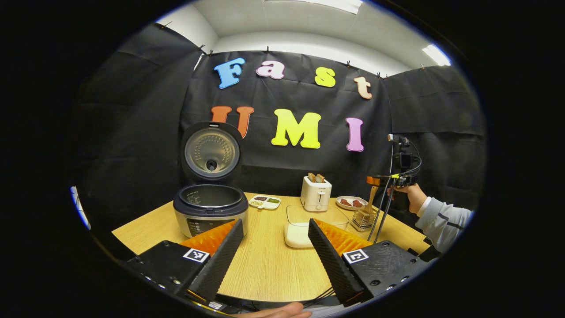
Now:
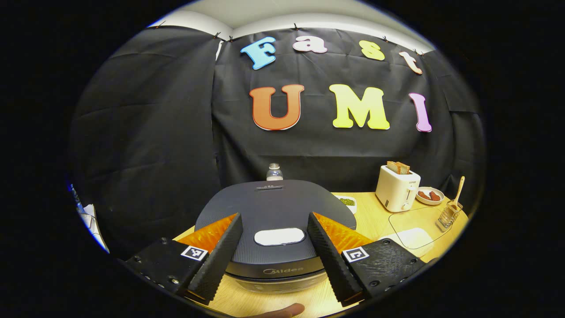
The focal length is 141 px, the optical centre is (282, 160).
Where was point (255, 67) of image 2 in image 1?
[221, 86]
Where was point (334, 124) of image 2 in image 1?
[272, 142]
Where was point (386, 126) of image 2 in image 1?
[317, 146]
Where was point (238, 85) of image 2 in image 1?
[204, 101]
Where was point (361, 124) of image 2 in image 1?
[294, 143]
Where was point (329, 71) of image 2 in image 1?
[277, 97]
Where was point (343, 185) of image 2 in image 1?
[275, 190]
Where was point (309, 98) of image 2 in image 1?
[256, 119]
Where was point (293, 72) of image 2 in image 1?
[249, 95]
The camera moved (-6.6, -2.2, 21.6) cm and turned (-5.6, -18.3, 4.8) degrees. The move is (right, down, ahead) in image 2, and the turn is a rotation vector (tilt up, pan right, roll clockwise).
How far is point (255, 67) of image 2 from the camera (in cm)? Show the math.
Same point in image 1: (221, 86)
Lens distortion: too large to triangulate
Estimated depth ≈ 71.3 cm
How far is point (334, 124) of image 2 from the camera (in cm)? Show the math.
Same point in image 1: (272, 142)
Lens distortion: too large to triangulate
Estimated depth ≈ 69.6 cm
